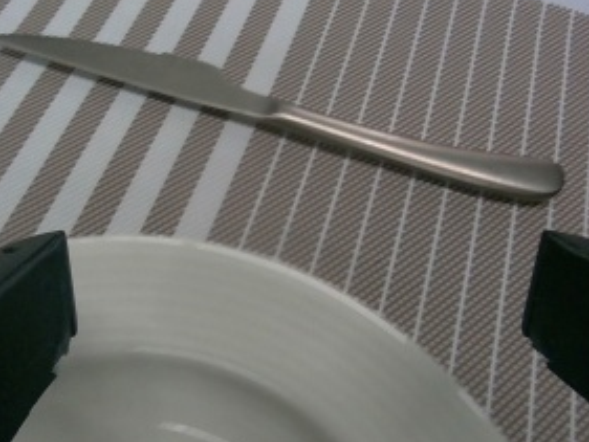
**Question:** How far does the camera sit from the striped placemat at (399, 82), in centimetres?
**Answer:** The striped placemat at (399, 82) sits about 19.0 centimetres away.

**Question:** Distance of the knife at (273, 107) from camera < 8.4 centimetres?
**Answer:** no

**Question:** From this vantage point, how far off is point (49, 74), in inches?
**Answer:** Estimated at 6.8 inches.

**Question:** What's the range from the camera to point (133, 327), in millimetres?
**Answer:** 112 millimetres.

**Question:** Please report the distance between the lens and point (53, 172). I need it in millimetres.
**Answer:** Approximately 157 millimetres.

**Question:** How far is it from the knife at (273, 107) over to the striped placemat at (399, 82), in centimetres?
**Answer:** About 5.5 centimetres apart.

